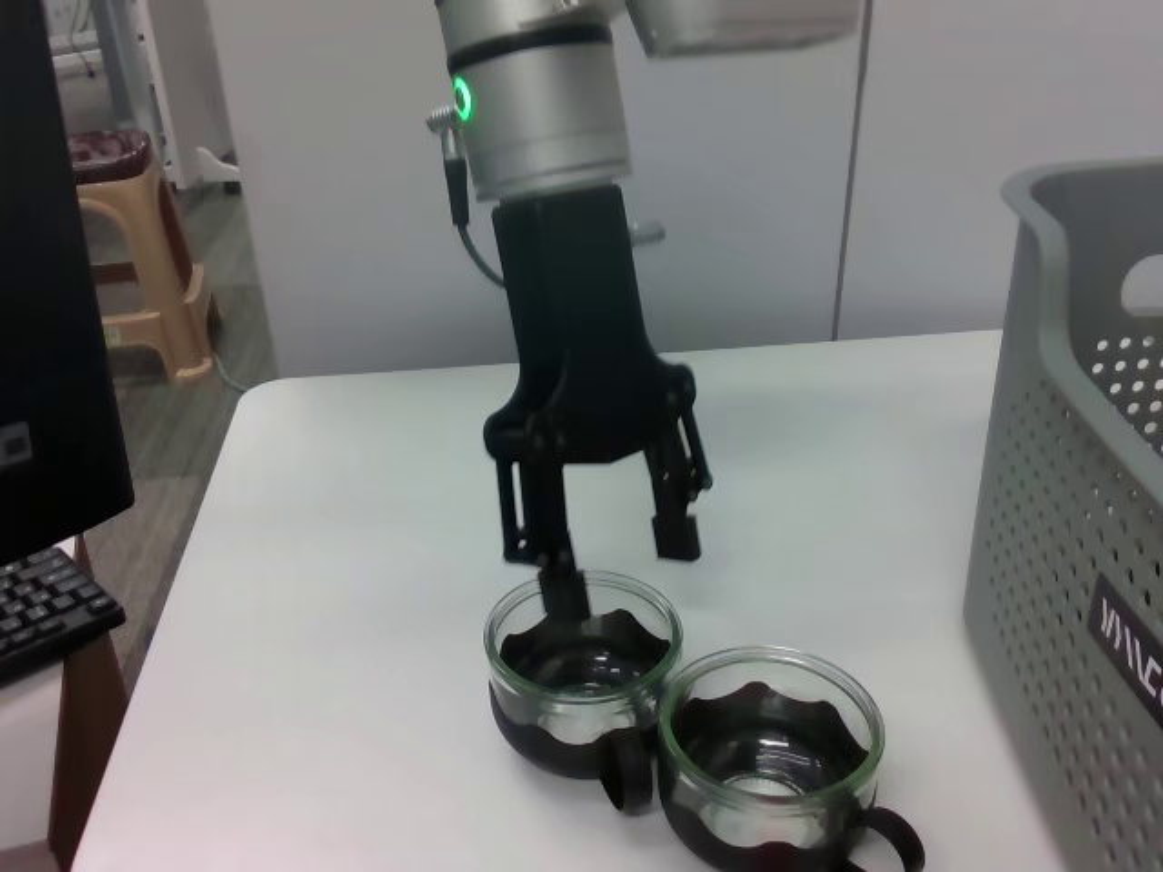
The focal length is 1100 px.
If the camera image is displayed rotated a half-turn, which side, right or left, would the black handle at (624, 771) be on relative to the beige plastic stool at (119, 180)? -> left
Which of the black handle at (624, 771) or the beige plastic stool at (119, 180) does not have the other one to its right, from the camera's view? -> the black handle
Which wording, closer to or farther from, turns 'the beige plastic stool at (119, 180) is ___ the lens than the black handle at (624, 771)' into a correct statement? -> farther from
